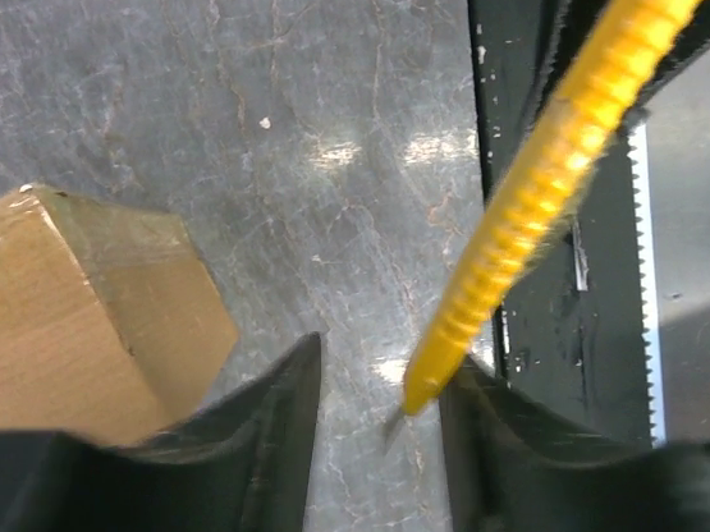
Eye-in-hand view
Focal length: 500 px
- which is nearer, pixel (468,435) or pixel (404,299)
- pixel (468,435)
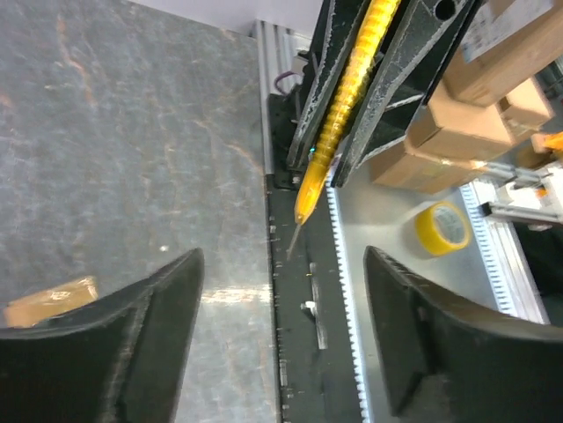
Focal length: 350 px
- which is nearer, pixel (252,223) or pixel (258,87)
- pixel (252,223)
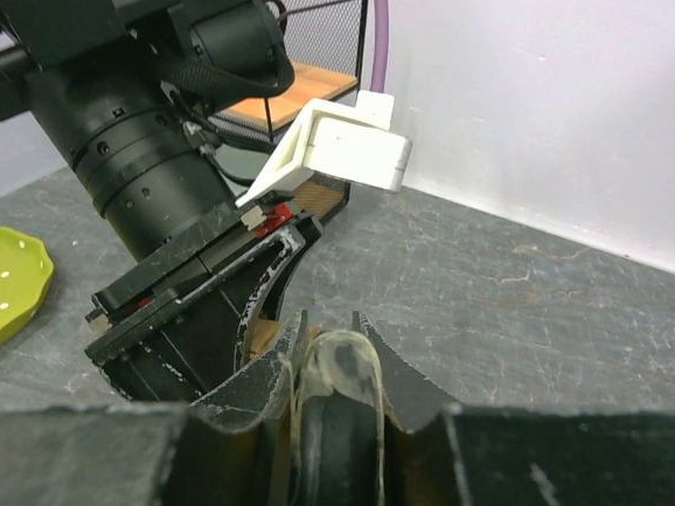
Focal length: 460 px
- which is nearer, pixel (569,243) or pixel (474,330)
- pixel (474,330)
